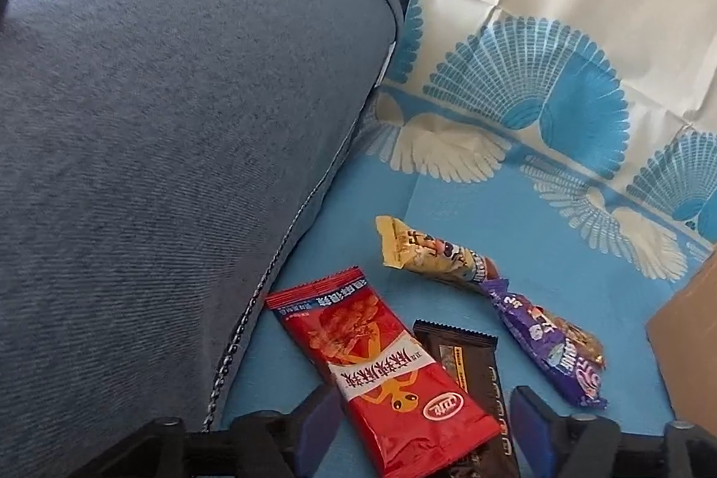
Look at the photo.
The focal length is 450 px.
Compared with the spot now at the image centre, does the black wrapped bar at (500, 470) slip out of the picture later or earlier when the camera turns right?
A) earlier
B) later
-> B
Scanning this photo from bottom to top, which of the black wrapped bar at (500, 470) or the purple wrapped bar at (547, 351) do you reach last?
A) the black wrapped bar
B) the purple wrapped bar
-> B
For the part of the grey-blue sofa cushion at (137, 153) to be deleted by the crop, which half of the frame should be trimmed off, left or right?
A) right
B) left
-> B
